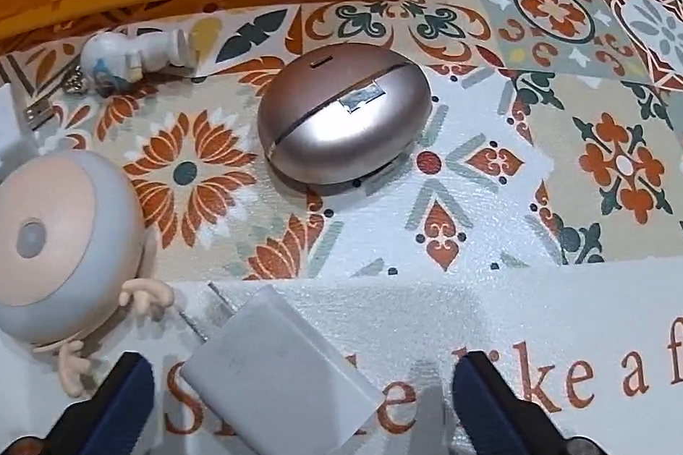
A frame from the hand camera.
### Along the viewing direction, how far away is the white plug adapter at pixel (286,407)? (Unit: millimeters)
Around 110 millimeters

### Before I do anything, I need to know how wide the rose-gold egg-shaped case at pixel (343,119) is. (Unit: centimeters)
Around 6.1 centimeters

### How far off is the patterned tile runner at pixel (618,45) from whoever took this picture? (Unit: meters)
Around 0.180 meters

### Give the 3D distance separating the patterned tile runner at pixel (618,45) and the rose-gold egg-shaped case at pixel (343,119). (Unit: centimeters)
Around 17.9 centimeters

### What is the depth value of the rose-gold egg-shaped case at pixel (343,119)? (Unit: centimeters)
Around 13.5 centimeters

